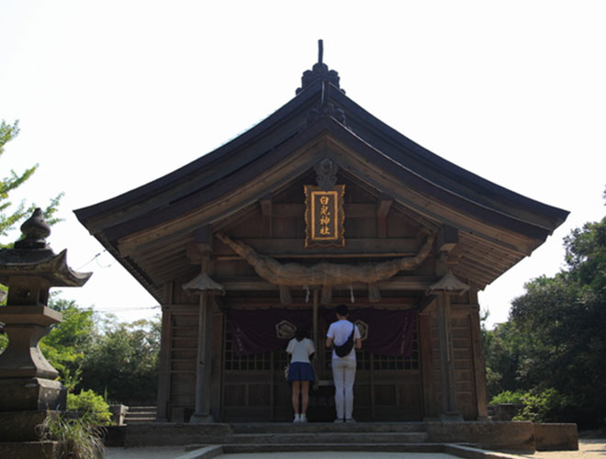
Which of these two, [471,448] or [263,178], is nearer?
[471,448]

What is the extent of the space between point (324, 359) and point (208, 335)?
304 cm

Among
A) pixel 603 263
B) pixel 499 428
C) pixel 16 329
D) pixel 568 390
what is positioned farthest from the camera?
pixel 603 263

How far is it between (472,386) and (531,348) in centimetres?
2013

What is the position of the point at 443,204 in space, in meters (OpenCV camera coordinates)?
(2.48, -0.45, 9.95)

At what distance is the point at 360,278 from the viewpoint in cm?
1018

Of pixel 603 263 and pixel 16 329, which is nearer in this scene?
pixel 16 329

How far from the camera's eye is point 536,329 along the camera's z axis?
2794cm

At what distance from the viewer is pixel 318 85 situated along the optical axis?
14.2 meters

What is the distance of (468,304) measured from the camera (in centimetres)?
1233

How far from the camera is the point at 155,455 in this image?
292 inches

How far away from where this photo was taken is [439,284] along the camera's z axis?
10.0 metres

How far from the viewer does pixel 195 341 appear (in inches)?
482

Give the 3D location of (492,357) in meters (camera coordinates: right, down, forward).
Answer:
(13.53, 9.14, 40.06)

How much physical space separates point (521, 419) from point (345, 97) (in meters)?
16.6

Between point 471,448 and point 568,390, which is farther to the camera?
point 568,390

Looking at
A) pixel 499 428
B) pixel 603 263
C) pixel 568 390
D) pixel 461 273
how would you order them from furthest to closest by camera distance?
pixel 603 263 → pixel 568 390 → pixel 461 273 → pixel 499 428

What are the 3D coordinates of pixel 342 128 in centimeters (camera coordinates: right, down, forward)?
(72, -184, 1016)

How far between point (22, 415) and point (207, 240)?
4727 millimetres

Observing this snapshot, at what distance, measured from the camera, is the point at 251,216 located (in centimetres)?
1070

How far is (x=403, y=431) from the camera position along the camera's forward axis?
8.45m

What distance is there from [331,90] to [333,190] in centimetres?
472

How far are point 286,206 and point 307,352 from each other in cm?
281
